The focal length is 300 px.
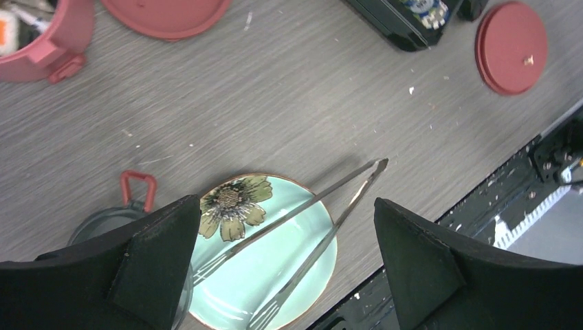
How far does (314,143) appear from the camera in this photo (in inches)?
15.14

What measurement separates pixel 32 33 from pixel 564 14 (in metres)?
0.752

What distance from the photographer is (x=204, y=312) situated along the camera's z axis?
0.346m

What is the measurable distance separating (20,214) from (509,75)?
665 mm

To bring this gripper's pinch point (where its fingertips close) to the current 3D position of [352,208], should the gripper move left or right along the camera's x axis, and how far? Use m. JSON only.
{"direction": "right", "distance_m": 0.078}

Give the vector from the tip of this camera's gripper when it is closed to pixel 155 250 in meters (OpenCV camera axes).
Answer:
(-0.044, 0.011, -0.049)

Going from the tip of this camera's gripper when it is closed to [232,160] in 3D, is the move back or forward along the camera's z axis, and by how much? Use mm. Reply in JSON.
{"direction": "forward", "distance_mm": 206}

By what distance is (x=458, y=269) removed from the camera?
75mm

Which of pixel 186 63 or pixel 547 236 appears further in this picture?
pixel 547 236

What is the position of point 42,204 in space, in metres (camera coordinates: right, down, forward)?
(-0.255, 0.039, 0.302)

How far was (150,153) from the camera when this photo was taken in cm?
32.9

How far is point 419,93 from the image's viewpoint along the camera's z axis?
1.397 feet

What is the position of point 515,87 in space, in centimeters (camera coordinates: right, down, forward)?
(35.6, -12.6, 46.6)

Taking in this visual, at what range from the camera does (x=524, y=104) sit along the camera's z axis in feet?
1.603

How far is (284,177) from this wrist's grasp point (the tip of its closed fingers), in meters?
0.228

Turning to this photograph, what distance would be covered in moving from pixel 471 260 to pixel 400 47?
38.7cm

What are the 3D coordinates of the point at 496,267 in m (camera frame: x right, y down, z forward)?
(0.044, 0.021, 0.063)

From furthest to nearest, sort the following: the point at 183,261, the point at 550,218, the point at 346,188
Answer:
the point at 550,218, the point at 346,188, the point at 183,261

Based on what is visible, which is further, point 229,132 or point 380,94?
point 380,94

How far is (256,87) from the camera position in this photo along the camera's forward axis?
357mm

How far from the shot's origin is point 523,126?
0.493 metres

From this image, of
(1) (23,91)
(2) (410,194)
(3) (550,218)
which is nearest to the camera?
(1) (23,91)

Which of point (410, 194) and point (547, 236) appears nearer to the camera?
point (410, 194)

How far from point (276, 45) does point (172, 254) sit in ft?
1.003

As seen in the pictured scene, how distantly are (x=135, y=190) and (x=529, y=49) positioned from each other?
23.86 inches

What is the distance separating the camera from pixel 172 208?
4.85 inches
